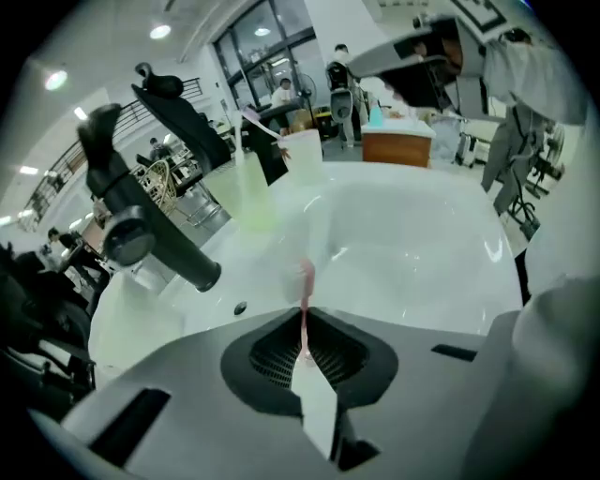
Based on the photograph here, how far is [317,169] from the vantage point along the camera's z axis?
0.818 feet

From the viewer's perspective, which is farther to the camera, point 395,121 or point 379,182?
point 395,121

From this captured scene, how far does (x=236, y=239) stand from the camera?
0.647ft

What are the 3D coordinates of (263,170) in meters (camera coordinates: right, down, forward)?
(-0.134, -0.250, 0.473)

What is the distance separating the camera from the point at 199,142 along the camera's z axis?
1.279 feet

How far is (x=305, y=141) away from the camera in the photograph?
212mm

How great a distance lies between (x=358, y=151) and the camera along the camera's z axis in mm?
1808

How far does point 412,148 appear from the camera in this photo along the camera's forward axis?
1.833 ft

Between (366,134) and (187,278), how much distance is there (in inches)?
37.93

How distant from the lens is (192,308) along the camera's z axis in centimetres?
13.5

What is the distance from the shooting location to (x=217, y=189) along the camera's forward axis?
0.156 meters

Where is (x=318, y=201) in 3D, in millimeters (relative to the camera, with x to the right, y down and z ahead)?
(28, -62, 223)

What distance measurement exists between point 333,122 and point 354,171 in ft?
10.443

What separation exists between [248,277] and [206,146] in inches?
21.94

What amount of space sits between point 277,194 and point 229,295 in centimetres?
19.4

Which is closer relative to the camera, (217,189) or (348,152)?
(217,189)

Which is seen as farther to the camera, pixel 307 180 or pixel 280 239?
pixel 307 180

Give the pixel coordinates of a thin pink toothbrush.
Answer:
[306, 287]
